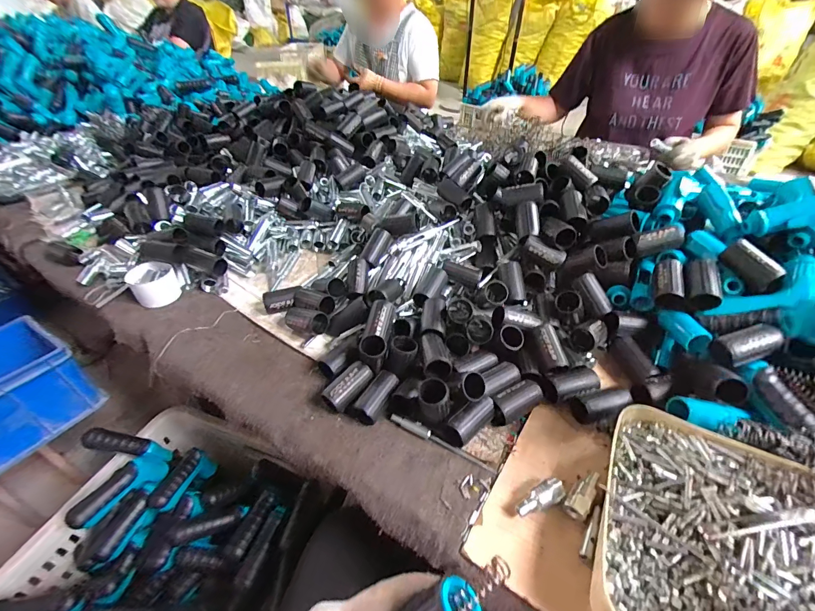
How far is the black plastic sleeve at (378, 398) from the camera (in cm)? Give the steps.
Endpoints: (395, 374), (358, 420)
Actual span ≈ 6.9 cm
Span in the image = √((395 - 358)² + (420 - 374)²) = 59 px
Focal length ≈ 380 px
Depth = focal length × actual span / span in the image = 380 × 6.9 / 59 = 44.4 cm
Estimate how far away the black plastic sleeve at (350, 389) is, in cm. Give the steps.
Endpoints: (366, 364), (328, 406)
Actual span ≈ 6.8 cm
Span in the image = √((366 - 328)² + (406 - 364)²) = 57 px
Depth = focal length × actual span / span in the image = 380 × 6.8 / 57 = 45.3 cm
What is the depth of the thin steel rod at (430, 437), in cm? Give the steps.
Endpoints: (389, 417), (495, 470)
Actual span ≈ 13.3 cm
Span in the image = √((495 - 389)² + (470 - 417)²) = 119 px
Depth = focal length × actual span / span in the image = 380 × 13.3 / 119 = 42.5 cm
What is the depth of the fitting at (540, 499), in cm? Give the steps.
Endpoints: (515, 508), (564, 486)
Actual span ≈ 5.2 cm
Span in the image = √((564 - 515)² + (508 - 486)²) = 54 px
Depth = focal length × actual span / span in the image = 380 × 5.2 / 54 = 36.6 cm
